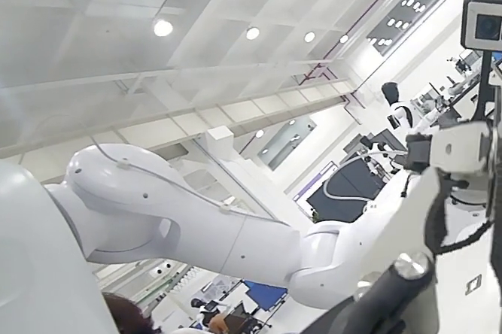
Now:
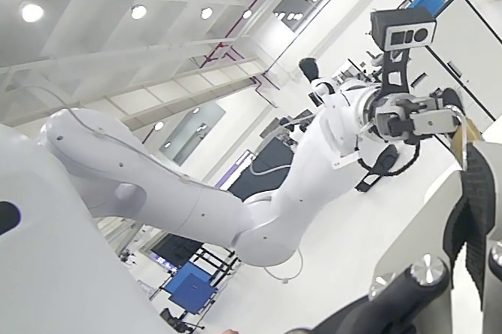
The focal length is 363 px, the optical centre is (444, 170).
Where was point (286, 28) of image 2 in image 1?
[376, 52]
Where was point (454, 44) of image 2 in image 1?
out of view
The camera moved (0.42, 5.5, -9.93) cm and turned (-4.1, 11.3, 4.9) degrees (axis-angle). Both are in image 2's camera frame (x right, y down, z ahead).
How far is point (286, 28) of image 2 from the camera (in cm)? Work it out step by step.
Match in image 1: (376, 52)
Lens distortion: small
Without the rotation = (376, 52) rotated by (4.1, -11.3, -4.9) degrees = (283, 24)
Parallax in y = 24 - 28 = -4 px, too small to triangulate
Depth by eye: about 570.9 cm
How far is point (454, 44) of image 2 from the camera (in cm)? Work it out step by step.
Match in image 1: out of view, so can't triangulate
Depth by eye: about 239.9 cm
